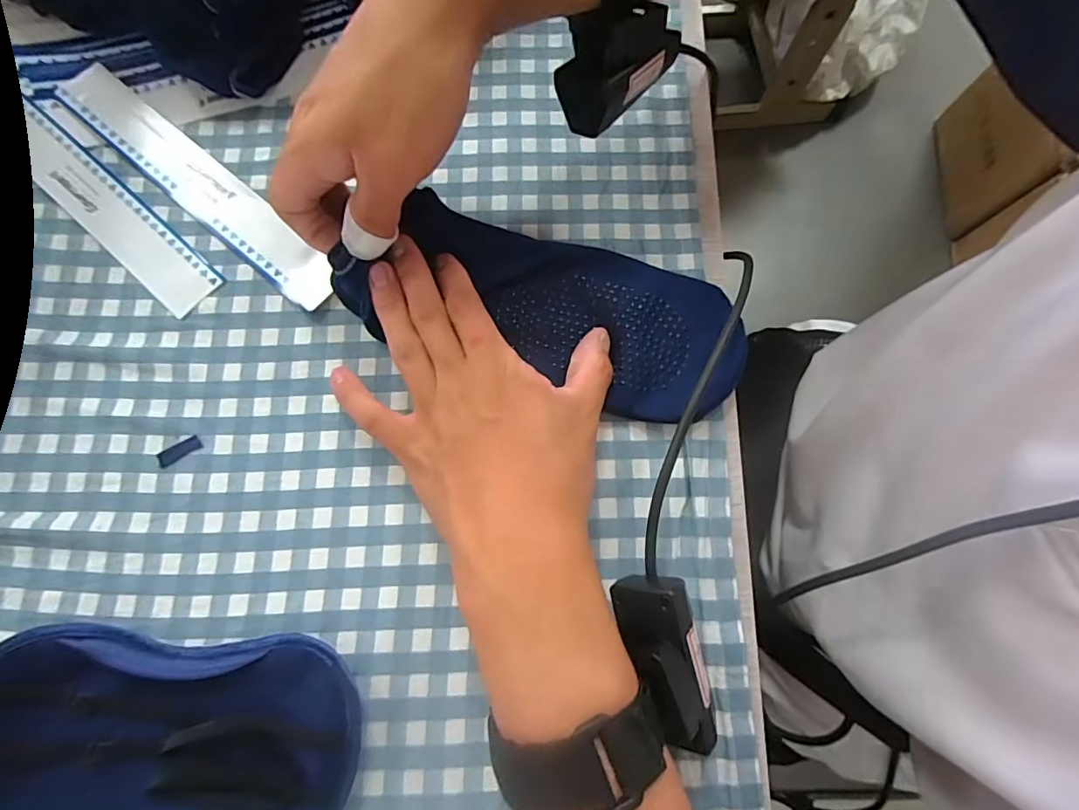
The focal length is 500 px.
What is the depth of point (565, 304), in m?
0.261
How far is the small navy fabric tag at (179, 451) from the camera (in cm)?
26.5
